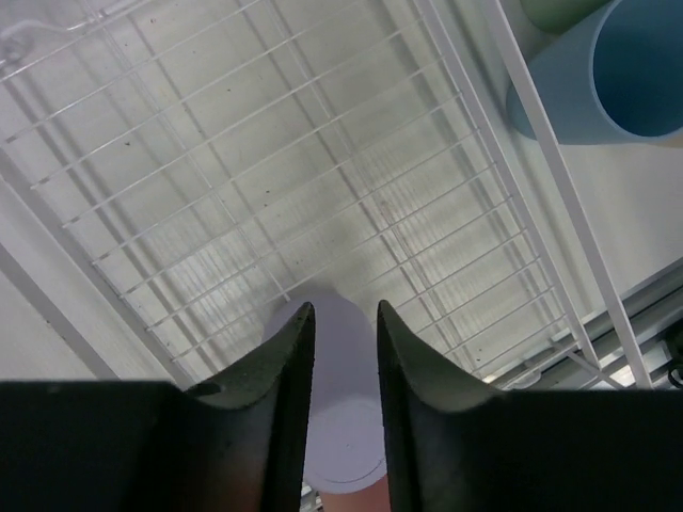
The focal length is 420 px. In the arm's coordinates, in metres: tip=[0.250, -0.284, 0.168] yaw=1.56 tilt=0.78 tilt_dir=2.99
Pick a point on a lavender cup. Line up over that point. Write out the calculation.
Lavender cup: at (347, 427)
Where the gripper would land: (314, 259)
Error right in the image ≈ 0.005 m
Error up in the image ≈ -0.058 m
Image right, in the arm's axes = (cos(yaw), sin(yaw)) = (cos(1.56), sin(1.56)) = (0.011, 1.000)
Image up, in the arm's axes = (-sin(yaw), cos(yaw)) = (-1.000, 0.011)
Move = error right * image right + error up * image up = 0.005 * (0.011, 1.000) + (-0.058) * (-1.000, 0.011) = (0.058, 0.004) m
Goal = tip + move = (0.250, -0.284) + (0.058, 0.004) = (0.308, -0.280) m
Length of the move = sqrt(0.058^2 + 0.004^2) = 0.058 m
Lined up before the move (within 0.02 m)? 0.058 >= 0.02, so no
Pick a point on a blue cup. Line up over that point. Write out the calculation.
Blue cup: at (630, 75)
Where the gripper would land: (314, 259)
Error right in the image ≈ 0.194 m
Error up in the image ≈ 0.119 m
Image right, in the arm's axes = (cos(yaw), sin(yaw)) = (cos(1.56), sin(1.56)) = (0.011, 1.000)
Image up, in the arm's axes = (-sin(yaw), cos(yaw)) = (-1.000, 0.011)
Move = error right * image right + error up * image up = 0.194 * (0.011, 1.000) + 0.119 * (-1.000, 0.011) = (-0.117, 0.195) m
Goal = tip + move = (0.250, -0.284) + (-0.117, 0.195) = (0.133, -0.089) m
Length of the move = sqrt((-0.117)^2 + 0.195^2) = 0.227 m
Lined up before the move (within 0.02 m)? 0.227 >= 0.02, so no
